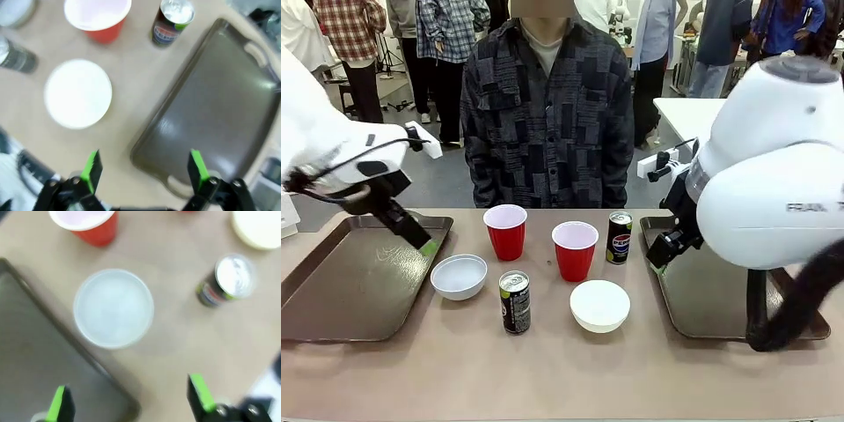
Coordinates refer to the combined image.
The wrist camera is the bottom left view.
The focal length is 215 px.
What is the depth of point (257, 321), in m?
0.316
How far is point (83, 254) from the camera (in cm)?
36.6
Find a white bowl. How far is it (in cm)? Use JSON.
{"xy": [114, 308], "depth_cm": 34.7}
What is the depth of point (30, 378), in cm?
34.7
